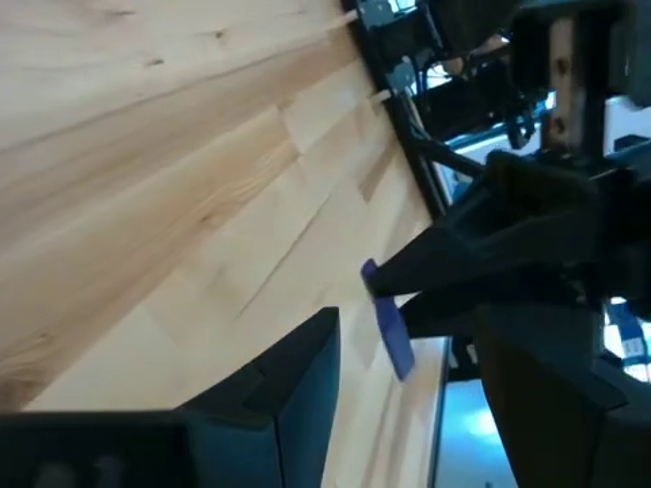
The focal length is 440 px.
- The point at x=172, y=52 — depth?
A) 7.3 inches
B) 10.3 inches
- B
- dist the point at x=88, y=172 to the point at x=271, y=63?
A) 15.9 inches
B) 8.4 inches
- B
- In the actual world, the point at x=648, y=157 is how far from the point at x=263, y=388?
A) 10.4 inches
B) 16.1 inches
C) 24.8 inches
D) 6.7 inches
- D
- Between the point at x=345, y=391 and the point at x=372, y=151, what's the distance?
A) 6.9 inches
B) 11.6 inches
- B
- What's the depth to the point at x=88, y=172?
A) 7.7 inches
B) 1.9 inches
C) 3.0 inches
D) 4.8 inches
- A
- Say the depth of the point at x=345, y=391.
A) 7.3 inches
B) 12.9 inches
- B
